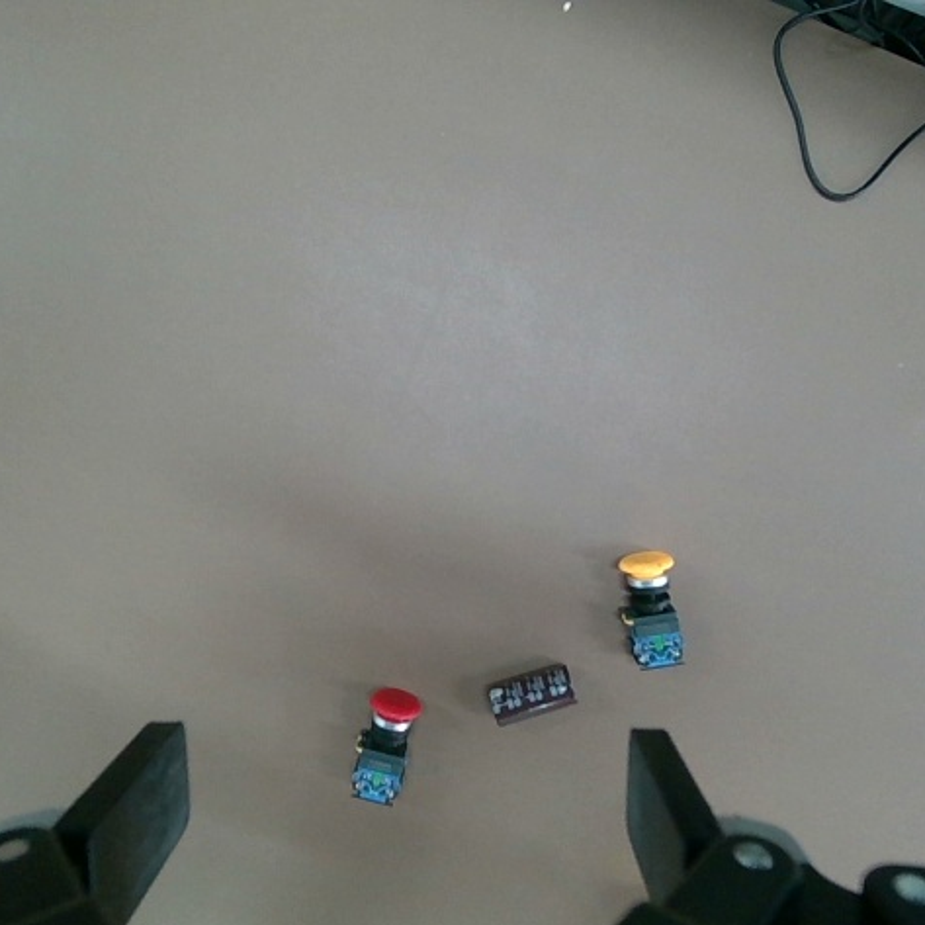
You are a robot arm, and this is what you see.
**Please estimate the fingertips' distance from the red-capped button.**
41.0cm.

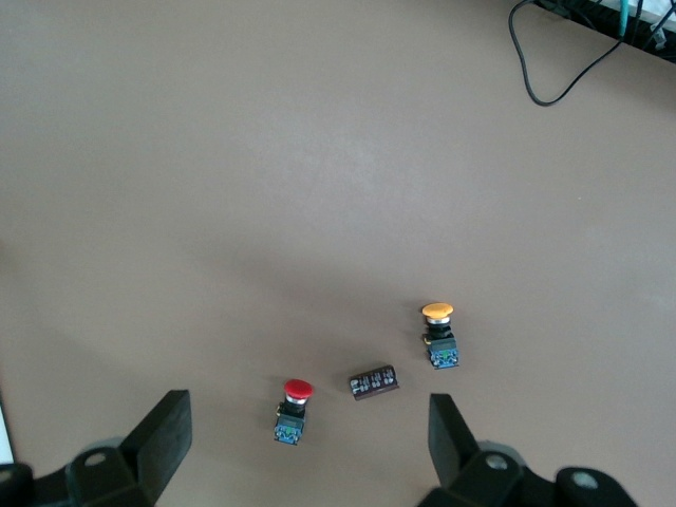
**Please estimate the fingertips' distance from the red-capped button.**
39.4cm.

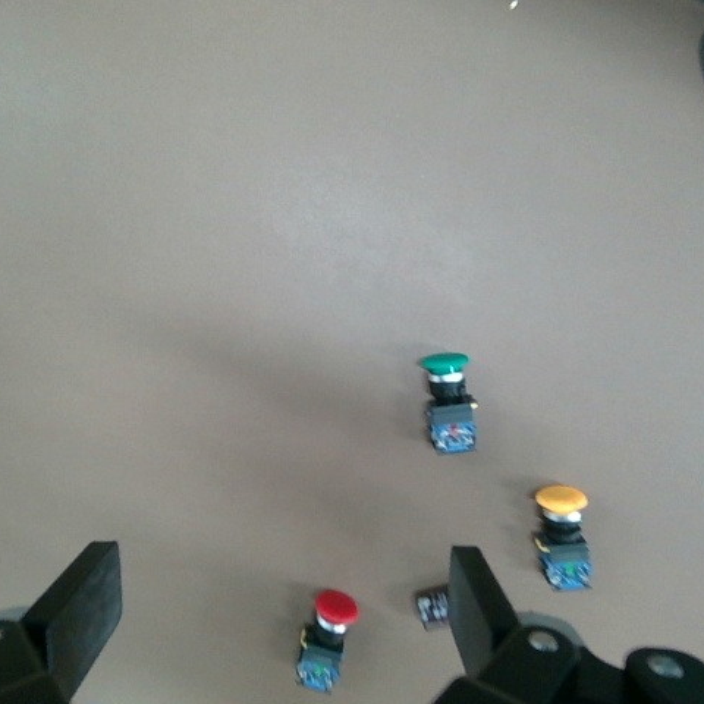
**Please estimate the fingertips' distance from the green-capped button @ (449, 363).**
31.0cm.

